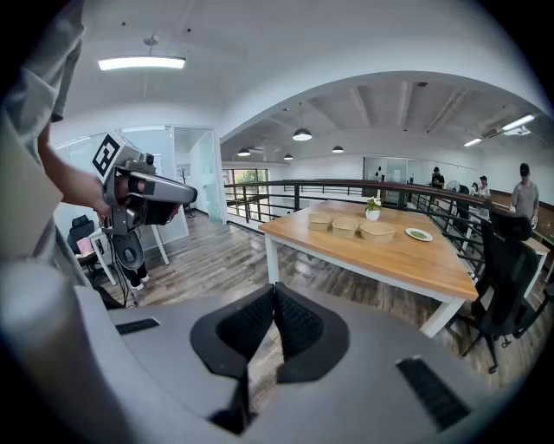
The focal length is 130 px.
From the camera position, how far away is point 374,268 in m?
0.355

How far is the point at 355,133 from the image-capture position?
14.792ft

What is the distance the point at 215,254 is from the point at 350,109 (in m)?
5.735

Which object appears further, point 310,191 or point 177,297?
point 310,191

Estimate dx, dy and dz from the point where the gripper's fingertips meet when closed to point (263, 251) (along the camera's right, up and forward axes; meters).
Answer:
(-0.197, -0.412, 1.822)

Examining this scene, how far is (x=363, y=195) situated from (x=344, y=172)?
139.3cm

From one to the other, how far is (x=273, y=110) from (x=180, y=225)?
2.848 meters

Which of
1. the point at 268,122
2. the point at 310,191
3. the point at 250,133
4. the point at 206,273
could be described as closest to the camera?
the point at 206,273

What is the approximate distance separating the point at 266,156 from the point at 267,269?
581.0 centimetres

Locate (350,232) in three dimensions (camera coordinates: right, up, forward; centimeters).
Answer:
(32.8, -5.3, 54.3)

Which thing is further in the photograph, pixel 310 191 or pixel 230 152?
pixel 310 191

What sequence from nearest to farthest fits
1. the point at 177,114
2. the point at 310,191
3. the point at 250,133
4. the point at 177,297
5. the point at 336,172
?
the point at 177,297, the point at 177,114, the point at 250,133, the point at 336,172, the point at 310,191

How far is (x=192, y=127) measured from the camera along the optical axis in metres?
2.207

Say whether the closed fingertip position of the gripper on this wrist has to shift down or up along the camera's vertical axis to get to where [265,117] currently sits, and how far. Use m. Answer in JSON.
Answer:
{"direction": "up", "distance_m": 1.854}

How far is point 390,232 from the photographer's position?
0.475 metres

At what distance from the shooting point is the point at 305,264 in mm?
1582

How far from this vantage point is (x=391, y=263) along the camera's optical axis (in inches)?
13.78

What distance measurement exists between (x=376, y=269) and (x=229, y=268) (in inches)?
62.81

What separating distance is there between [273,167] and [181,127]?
216.04 inches

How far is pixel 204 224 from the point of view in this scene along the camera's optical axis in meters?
3.286

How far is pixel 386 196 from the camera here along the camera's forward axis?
409.9cm

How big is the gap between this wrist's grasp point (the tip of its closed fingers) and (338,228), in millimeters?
534

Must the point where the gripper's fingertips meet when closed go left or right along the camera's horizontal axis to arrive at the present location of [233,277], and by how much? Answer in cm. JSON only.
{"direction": "left", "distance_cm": 50.2}

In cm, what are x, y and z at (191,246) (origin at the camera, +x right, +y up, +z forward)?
(-154.8, -46.7, 210.6)

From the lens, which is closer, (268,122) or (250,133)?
(268,122)

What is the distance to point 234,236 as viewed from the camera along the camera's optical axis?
2.506m

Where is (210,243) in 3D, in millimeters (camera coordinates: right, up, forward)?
(-1217, -409, 2233)
